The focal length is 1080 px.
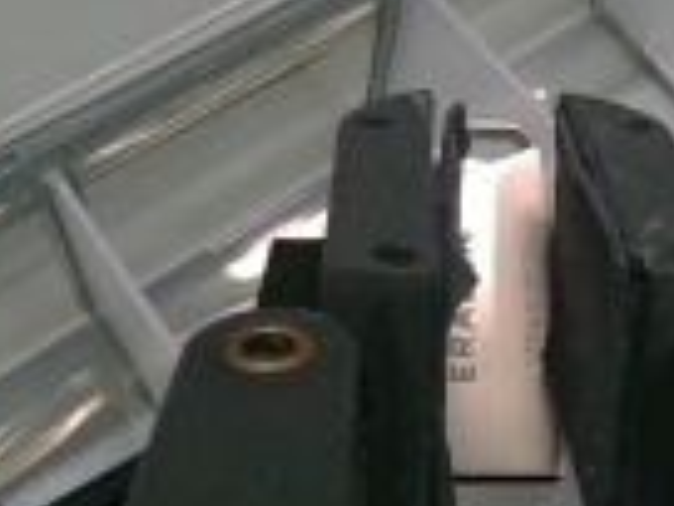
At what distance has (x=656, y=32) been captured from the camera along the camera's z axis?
171 mm

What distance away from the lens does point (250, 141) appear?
166 mm

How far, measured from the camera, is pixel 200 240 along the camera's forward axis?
6.30 inches

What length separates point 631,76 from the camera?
0.576 feet

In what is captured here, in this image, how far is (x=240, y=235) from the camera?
0.526 feet

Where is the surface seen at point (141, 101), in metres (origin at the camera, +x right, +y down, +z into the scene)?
(-0.022, -0.017, 0.124)

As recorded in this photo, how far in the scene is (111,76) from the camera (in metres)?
0.156

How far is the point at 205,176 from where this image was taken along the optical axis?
0.538 feet

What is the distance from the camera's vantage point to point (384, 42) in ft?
0.458

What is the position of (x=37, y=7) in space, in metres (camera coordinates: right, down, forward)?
(-0.047, -0.039, 0.171)

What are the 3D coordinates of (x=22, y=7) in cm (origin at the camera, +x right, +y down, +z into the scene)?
(-4.9, -3.9, 17.1)

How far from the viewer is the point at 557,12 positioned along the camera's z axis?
18.0 centimetres
